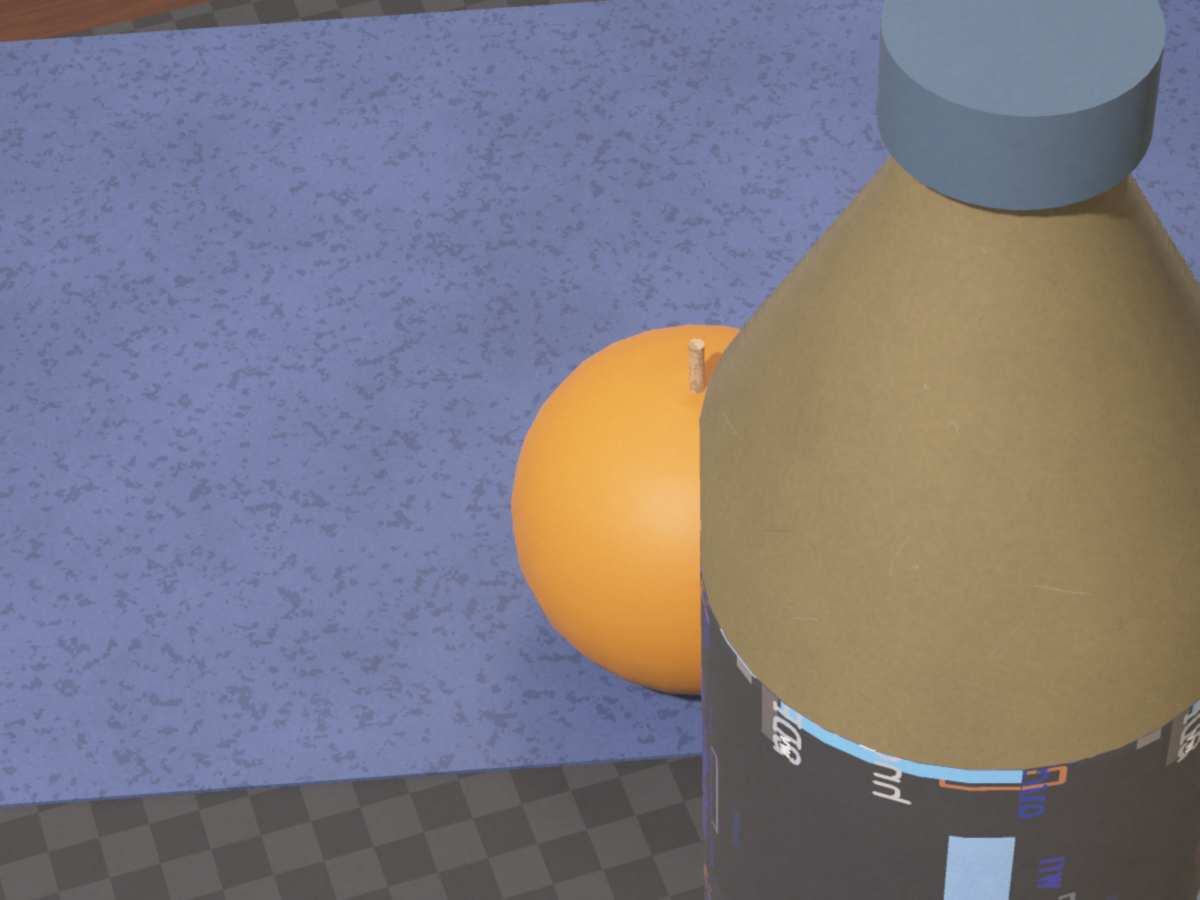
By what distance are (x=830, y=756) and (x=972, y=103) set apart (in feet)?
0.300

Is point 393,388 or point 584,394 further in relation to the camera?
point 393,388

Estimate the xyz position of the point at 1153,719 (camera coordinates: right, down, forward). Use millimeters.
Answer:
(66, 32, 369)

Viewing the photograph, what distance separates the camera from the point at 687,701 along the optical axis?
534mm

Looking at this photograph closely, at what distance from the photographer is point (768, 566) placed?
36.1 cm

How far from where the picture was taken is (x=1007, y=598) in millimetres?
350

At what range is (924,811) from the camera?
0.375 meters

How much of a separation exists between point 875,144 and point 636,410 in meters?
0.148

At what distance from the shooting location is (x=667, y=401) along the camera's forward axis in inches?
19.77

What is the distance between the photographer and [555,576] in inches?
19.99

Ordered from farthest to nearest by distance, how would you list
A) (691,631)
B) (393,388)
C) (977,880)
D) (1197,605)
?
(393,388), (691,631), (977,880), (1197,605)

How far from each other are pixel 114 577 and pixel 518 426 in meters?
0.080

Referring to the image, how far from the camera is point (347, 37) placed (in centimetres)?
65.9

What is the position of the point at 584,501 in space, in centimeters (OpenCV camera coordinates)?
(-0.2, 0.8, 50.0)

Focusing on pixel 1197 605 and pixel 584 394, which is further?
pixel 584 394

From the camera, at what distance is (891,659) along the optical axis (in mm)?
356

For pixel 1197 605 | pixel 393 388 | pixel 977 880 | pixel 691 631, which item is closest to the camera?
pixel 1197 605

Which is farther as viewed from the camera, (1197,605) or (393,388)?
(393,388)

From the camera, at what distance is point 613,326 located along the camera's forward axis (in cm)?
59.7

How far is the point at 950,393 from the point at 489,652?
212 mm

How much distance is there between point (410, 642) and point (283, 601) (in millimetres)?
25

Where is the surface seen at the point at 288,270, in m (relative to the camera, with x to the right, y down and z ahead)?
(-0.061, -0.035, 0.610)

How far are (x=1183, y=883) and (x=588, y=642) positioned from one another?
133 mm
